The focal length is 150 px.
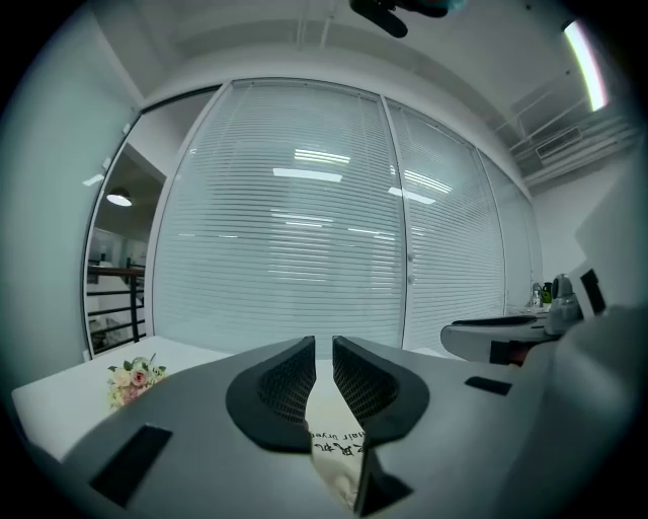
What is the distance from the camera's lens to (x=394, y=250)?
61.4cm

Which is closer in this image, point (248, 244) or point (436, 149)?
point (248, 244)

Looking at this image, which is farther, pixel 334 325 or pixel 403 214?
pixel 403 214

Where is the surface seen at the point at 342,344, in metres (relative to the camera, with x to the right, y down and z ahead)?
(0.013, 0.054, 0.092)

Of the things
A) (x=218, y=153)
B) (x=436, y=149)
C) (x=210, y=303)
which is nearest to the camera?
(x=210, y=303)

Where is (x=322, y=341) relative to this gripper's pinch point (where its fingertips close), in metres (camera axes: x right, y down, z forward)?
(-0.010, 0.245, 0.418)

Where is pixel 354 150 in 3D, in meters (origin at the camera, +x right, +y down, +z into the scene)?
(0.159, -0.549, 0.651)

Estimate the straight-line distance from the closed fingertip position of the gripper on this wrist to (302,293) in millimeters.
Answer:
442

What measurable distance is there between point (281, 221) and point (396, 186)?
56.4cm

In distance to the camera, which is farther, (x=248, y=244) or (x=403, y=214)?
(x=403, y=214)

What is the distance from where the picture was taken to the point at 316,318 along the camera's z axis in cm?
53.6

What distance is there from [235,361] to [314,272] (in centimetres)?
49.1

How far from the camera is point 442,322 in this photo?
612mm

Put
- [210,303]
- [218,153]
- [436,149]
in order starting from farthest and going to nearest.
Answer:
[436,149], [218,153], [210,303]

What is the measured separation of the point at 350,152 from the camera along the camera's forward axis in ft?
2.12

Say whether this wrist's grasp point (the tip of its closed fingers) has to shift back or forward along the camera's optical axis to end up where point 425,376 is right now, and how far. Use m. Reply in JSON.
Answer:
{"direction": "back", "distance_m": 0.062}

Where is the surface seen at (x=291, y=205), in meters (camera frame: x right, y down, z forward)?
(-0.125, -0.219, 0.572)

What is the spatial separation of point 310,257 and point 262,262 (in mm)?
175

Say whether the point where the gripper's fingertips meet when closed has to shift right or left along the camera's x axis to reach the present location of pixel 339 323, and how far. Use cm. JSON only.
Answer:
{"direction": "right", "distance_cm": 5.5}

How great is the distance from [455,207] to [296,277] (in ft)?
3.21

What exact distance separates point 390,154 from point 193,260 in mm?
1047

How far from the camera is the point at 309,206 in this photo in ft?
1.91

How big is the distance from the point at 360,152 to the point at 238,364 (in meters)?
0.87

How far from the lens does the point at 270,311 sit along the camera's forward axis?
51.4cm

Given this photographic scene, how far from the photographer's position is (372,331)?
22.08 inches

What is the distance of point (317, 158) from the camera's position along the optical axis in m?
0.61

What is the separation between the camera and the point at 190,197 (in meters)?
0.51
